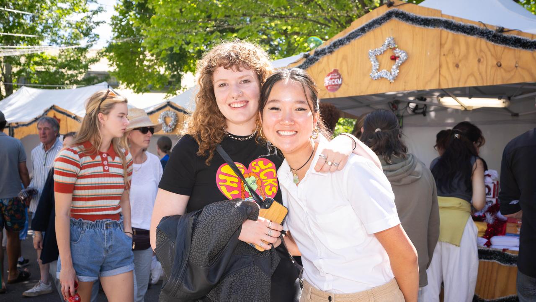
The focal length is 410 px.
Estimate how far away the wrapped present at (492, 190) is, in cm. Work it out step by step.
Edge pixels: (495, 180), (495, 199)
Physical span ≈ 24.3 cm
Apparent span = 199 − 180 = 19 px
Distance = focal length × physical span ÷ apparent span = 410 × 24.3 ÷ 19 = 524.4 cm
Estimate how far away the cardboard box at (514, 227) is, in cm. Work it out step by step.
Edge pixels: (513, 218), (513, 235)
Physical span ≈ 19.2 cm
Apparent span = 235 − 218 = 17 px
Distance = focal length × physical span ÷ apparent span = 410 × 19.2 ÷ 17 = 463.1 cm
